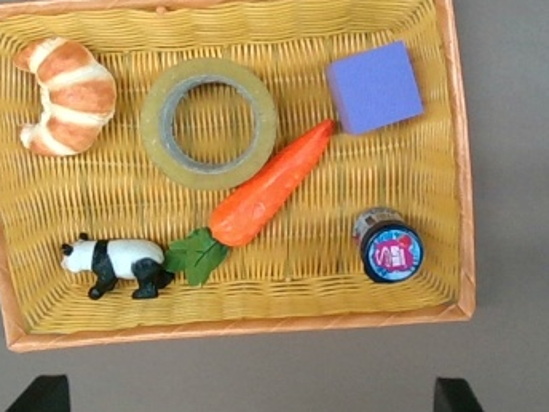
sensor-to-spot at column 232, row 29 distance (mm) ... 523
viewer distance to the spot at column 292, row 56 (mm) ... 549
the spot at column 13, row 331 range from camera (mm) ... 526
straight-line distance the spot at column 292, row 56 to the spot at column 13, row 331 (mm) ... 335
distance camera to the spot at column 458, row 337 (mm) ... 587
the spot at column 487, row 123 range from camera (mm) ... 559
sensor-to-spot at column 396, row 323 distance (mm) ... 518
